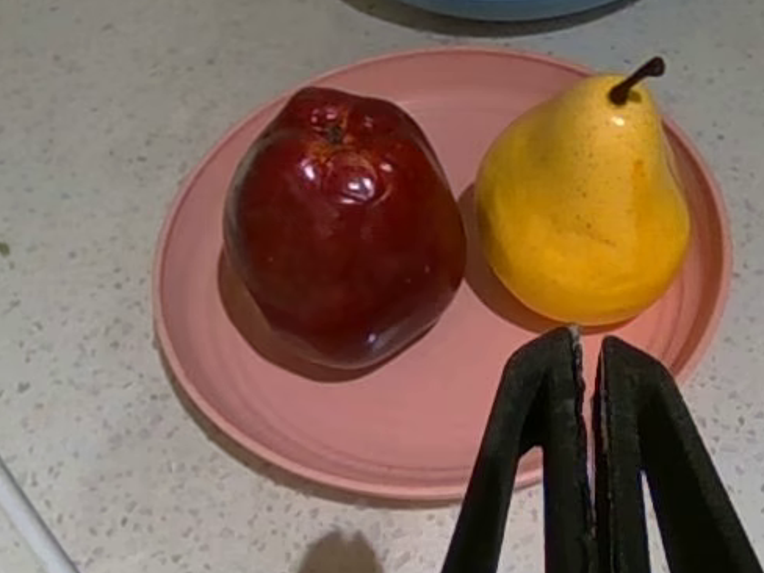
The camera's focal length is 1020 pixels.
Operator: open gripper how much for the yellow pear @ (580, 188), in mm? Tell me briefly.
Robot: Something like 62 mm.
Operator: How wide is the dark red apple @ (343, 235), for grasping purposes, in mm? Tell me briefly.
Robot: Maybe 66 mm.
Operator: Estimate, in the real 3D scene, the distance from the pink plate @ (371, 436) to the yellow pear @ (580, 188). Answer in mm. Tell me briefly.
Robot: Close to 101 mm.
